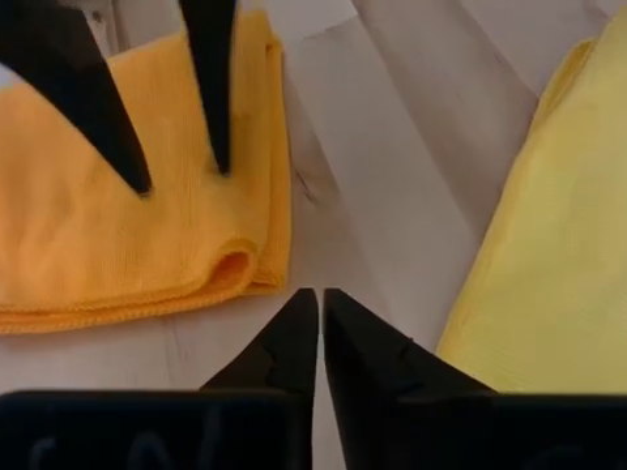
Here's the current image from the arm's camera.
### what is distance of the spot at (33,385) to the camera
approx. 17.6 cm

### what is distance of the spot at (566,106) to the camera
approx. 17.1 cm

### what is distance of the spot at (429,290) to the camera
approx. 16.2 cm

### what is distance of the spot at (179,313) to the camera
approx. 17.7 cm

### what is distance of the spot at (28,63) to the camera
approx. 12.3 cm

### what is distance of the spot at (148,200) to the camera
approx. 19.2 cm

